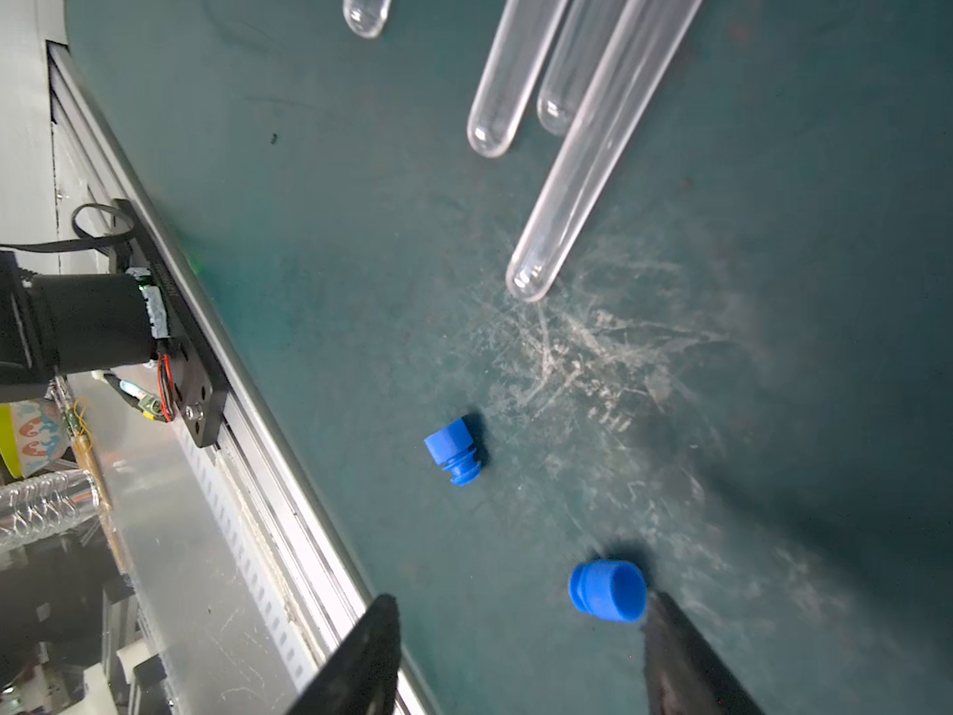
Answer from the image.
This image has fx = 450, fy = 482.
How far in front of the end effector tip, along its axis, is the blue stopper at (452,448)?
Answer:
Something like 66mm.
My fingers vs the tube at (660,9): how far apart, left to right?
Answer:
34mm right or so.
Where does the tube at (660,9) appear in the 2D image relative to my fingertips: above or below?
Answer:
The tube at (660,9) appears above the fingertips in the 2D image.
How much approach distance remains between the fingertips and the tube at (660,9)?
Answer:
It's 69mm.
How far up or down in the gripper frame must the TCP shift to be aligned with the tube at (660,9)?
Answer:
Looks like 111mm up.
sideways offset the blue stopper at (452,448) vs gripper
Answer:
22mm left, roughly.
